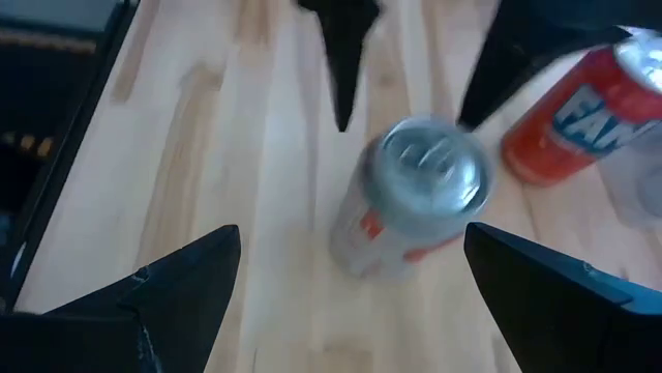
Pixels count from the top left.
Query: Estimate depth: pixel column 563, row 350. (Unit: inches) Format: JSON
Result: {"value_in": 2.9}
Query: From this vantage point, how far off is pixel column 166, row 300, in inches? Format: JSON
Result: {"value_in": 2.6}
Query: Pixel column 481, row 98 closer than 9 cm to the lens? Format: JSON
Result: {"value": false}
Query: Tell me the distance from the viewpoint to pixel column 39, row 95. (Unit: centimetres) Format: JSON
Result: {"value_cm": 27.6}
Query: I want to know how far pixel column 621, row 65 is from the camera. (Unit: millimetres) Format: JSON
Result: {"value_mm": 205}
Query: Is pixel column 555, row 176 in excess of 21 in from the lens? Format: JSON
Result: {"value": false}
